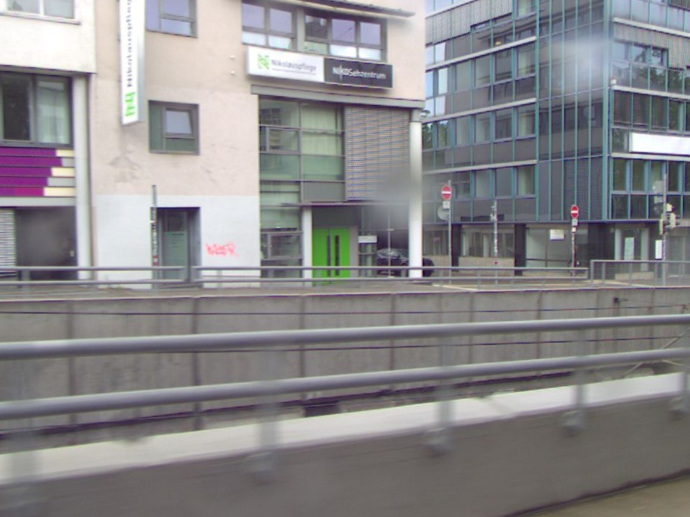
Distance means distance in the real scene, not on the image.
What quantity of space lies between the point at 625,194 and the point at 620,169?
1189 mm

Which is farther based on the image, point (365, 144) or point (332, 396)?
point (365, 144)

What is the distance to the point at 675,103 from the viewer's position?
41911mm

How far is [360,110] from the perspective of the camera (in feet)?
95.4

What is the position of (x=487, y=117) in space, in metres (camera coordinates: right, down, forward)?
(7.85, -7.59, 43.50)

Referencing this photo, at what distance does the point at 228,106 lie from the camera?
25.0 metres

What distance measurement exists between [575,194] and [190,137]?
20.3m

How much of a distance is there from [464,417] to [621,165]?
89.5 ft

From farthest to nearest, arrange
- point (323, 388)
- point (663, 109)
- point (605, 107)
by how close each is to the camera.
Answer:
1. point (663, 109)
2. point (605, 107)
3. point (323, 388)

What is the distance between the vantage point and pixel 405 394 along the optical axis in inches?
566

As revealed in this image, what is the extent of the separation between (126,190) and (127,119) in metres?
2.09

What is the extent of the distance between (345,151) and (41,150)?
11.4 meters

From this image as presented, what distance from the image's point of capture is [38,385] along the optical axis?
1017cm

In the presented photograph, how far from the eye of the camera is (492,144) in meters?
43.1

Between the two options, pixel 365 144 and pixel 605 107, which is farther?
pixel 605 107

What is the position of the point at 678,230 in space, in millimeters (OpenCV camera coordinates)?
(17675, -1466, 42886)

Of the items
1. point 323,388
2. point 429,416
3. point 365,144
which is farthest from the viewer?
point 365,144

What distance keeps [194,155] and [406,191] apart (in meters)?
9.57

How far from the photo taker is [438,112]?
1834 inches

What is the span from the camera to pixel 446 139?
46159 mm

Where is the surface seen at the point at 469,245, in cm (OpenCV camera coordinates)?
(794, -82, 5056)

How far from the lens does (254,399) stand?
40.8ft

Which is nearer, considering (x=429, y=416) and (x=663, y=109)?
(x=429, y=416)
